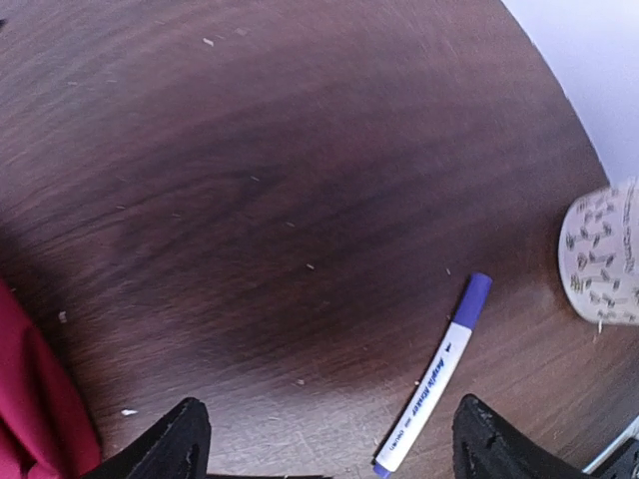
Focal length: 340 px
Query: Is the patterned mug to the gripper's left or to its right? Tell me briefly.
Result: For the patterned mug, it's right.
Query: How much approach distance remains between the fingertips and the patterned mug, in cm? Tell me briefly.
Result: 7.0 cm forward.
Query: Is the tool tip left of the pen? Reply YES or NO.
Result: YES
Query: in gripper frame, up/down to the patterned mug, in cm? Tell me briefly.
Result: Moving 3.3 cm up aligns it.
Query: Project the fingertip-to-pen vector onto the approach axis: how long is it, in cm? Tell me briefly.
Result: 4.3 cm forward.
